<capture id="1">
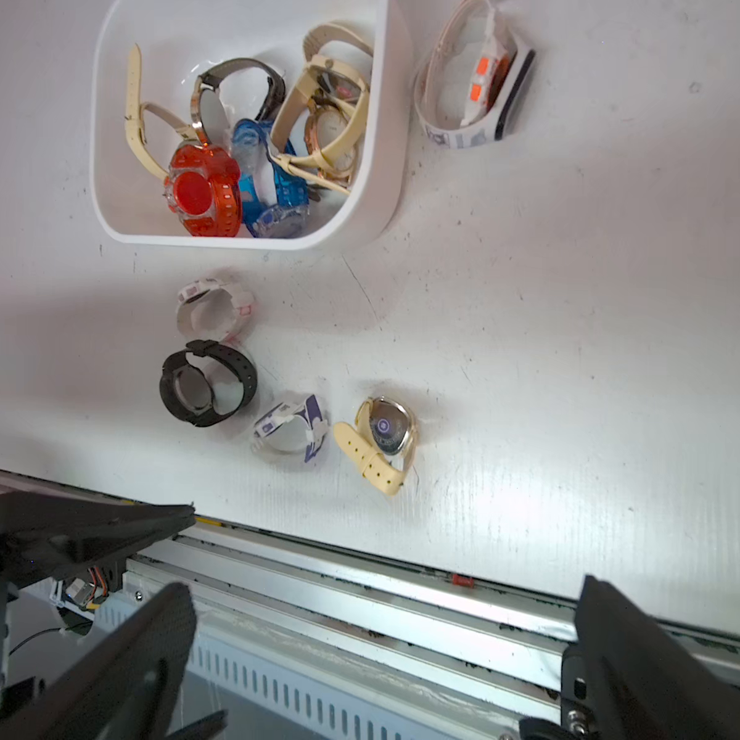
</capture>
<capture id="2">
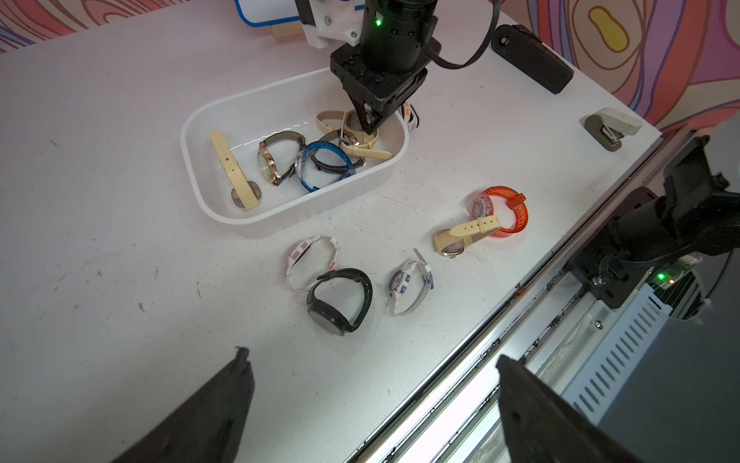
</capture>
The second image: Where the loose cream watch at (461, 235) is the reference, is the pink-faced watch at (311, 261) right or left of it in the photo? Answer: left
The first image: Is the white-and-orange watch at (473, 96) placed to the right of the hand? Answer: yes
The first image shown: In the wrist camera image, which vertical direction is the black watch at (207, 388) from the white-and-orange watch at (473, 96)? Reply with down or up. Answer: down
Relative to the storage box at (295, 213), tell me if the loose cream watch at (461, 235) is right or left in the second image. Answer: right
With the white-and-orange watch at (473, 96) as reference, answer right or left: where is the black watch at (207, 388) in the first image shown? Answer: left
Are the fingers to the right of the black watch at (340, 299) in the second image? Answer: yes
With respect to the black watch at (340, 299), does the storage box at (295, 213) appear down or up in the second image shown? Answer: up
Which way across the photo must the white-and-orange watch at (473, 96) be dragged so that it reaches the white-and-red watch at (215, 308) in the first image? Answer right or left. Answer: left
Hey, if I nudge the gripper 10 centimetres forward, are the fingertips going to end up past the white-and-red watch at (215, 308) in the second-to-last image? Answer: no
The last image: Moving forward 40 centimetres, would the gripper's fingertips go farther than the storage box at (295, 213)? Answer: yes
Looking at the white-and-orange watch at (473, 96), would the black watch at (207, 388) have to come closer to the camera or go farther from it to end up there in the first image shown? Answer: closer
